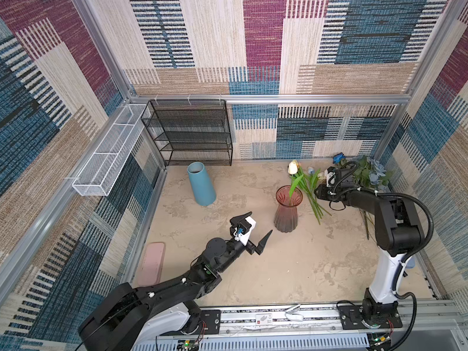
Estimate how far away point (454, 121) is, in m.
0.77
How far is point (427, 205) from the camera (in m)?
0.90
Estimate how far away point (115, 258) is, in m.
0.85
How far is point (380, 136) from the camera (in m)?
1.18
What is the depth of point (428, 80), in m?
0.89
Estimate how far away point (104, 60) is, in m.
0.81
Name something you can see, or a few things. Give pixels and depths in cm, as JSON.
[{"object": "pink ribbed glass vase", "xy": [285, 220], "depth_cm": 101.7}, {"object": "teal cylindrical vase", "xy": [203, 190], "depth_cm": 97.4}, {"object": "white wire mesh basket", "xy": [99, 177], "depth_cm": 71.4}, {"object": "black wire mesh shelf", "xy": [185, 132], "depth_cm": 112.9}, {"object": "aluminium mounting rail", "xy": [435, 319], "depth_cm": 75.8}, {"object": "blue rose", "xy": [336, 159], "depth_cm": 119.0}]
